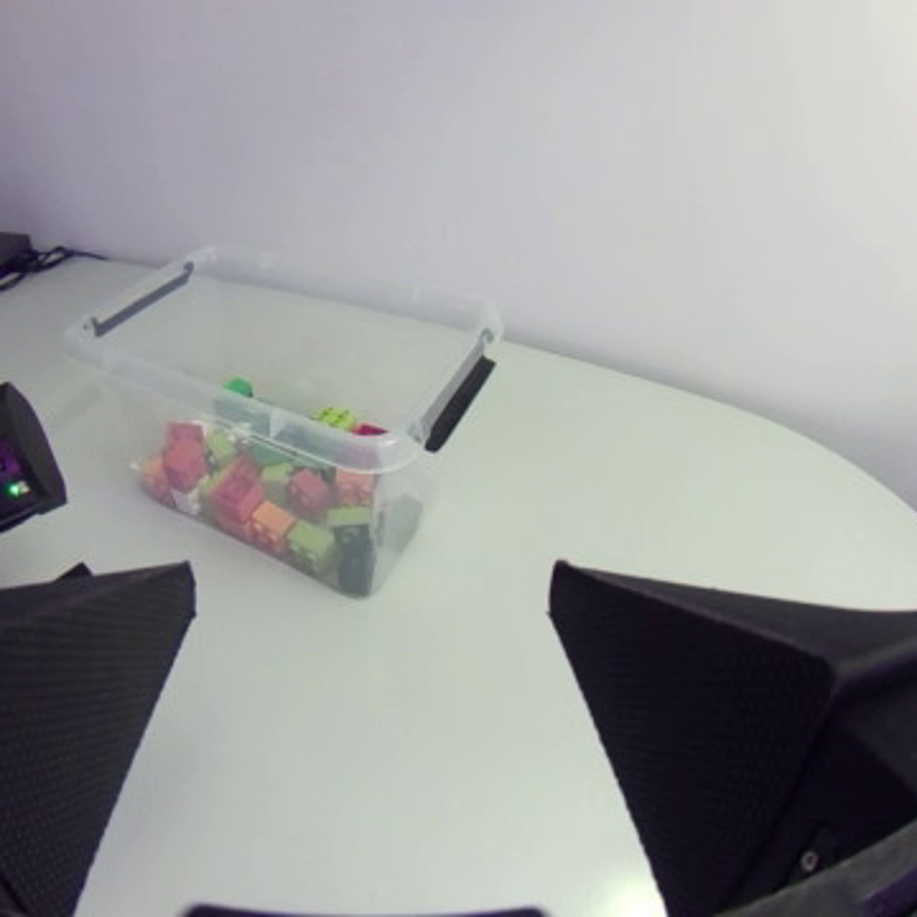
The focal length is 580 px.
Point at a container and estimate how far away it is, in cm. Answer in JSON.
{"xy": [281, 368], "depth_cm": 52.6}
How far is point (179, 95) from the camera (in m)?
0.698
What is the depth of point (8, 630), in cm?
5.1
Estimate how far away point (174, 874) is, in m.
0.253
